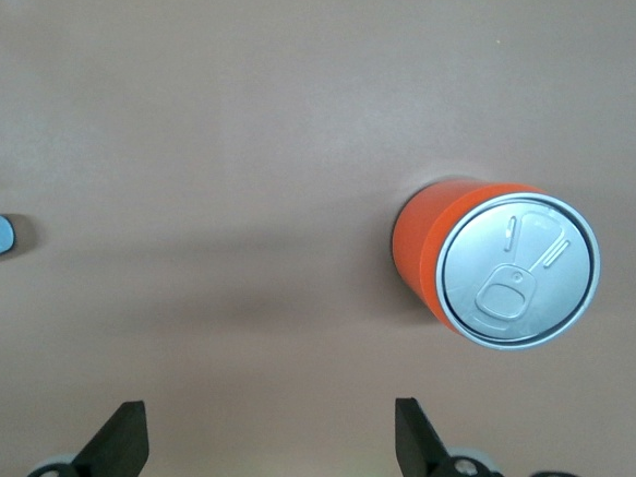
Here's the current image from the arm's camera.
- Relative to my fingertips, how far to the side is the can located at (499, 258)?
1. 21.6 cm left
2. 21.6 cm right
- 2.
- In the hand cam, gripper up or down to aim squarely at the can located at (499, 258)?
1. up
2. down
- 1.
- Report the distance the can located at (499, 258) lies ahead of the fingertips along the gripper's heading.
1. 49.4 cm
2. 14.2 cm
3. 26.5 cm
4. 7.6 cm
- 3.
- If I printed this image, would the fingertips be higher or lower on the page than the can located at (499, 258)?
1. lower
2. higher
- 1.
